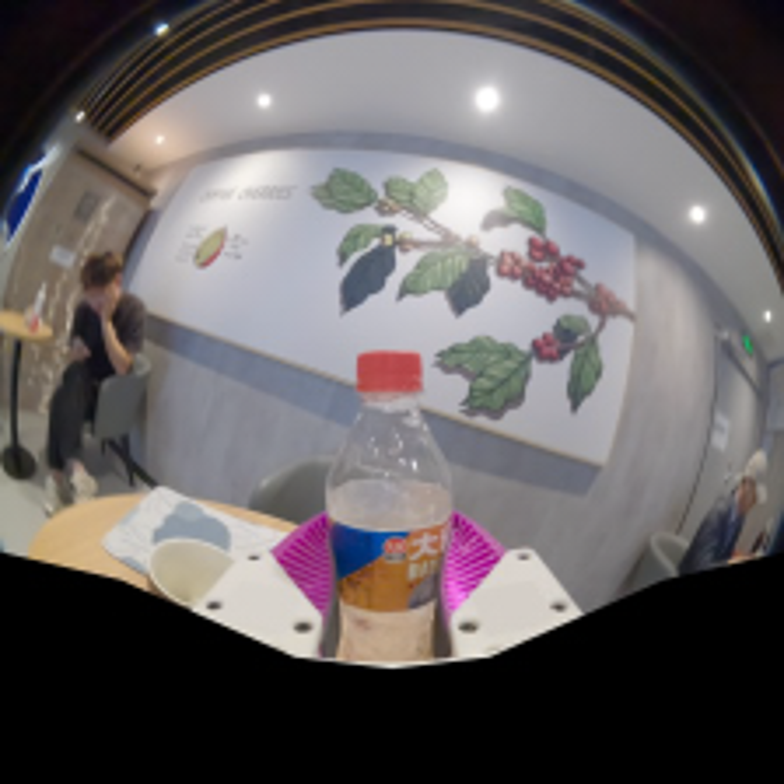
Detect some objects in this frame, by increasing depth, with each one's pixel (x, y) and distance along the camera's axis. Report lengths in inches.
1. white paper cup: [183, 572], 6.5 in
2. gray chair: [299, 491], 35.2 in

